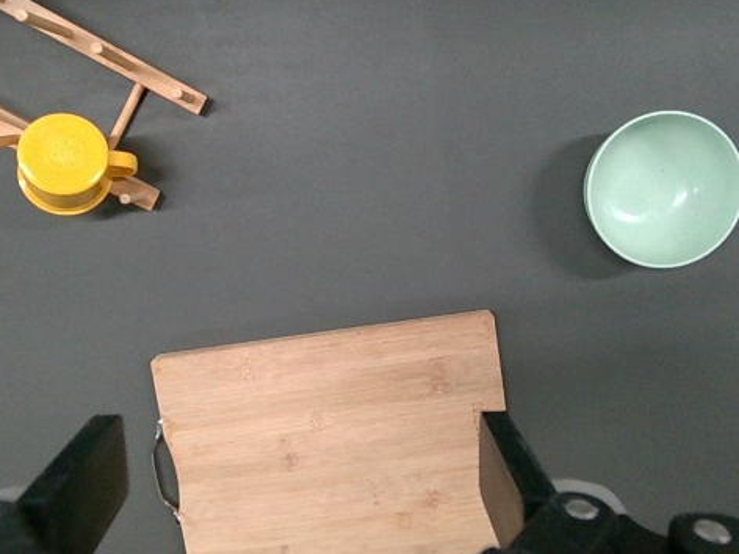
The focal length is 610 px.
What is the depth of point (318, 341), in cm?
57.9
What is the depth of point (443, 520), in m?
0.59
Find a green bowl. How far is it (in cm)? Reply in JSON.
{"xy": [667, 177], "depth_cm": 55.6}
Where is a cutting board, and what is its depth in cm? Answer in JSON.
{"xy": [323, 446], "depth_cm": 58.8}
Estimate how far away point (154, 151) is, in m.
0.58
